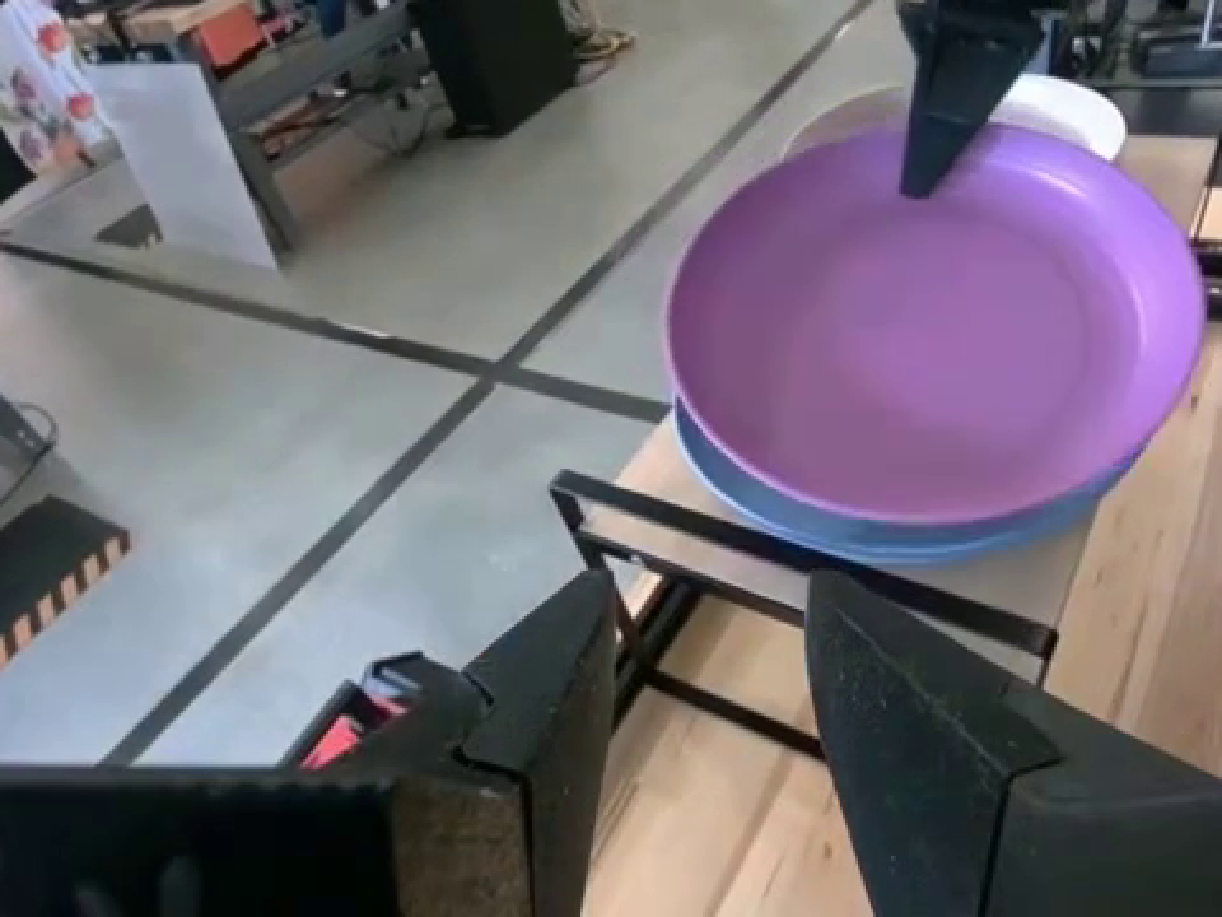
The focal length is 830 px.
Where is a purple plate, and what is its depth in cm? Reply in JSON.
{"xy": [933, 347], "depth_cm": 33.8}
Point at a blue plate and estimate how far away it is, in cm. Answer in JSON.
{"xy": [859, 538], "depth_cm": 29.6}
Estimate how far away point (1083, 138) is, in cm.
46.2
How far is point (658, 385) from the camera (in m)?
2.099
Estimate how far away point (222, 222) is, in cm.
320.4
